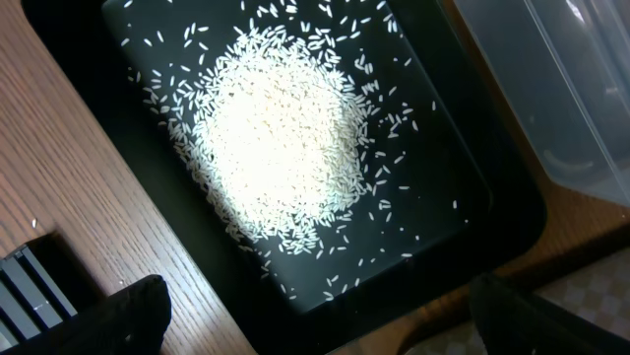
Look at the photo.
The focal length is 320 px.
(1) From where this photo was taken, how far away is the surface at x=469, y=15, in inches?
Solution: 7 in
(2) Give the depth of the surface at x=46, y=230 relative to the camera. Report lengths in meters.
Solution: 0.23 m
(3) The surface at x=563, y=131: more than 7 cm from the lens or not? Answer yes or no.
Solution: yes
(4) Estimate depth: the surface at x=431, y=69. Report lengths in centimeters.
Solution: 19 cm
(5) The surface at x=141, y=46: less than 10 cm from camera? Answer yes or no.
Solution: no
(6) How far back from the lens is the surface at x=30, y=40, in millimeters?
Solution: 210 mm
